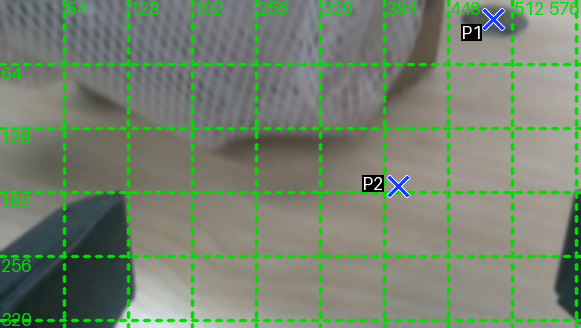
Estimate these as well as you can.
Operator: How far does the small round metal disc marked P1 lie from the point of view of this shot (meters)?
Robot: about 0.357 meters
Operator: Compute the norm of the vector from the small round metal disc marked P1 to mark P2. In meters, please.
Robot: about 0.196 meters
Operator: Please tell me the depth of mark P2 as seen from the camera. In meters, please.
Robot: about 0.245 meters
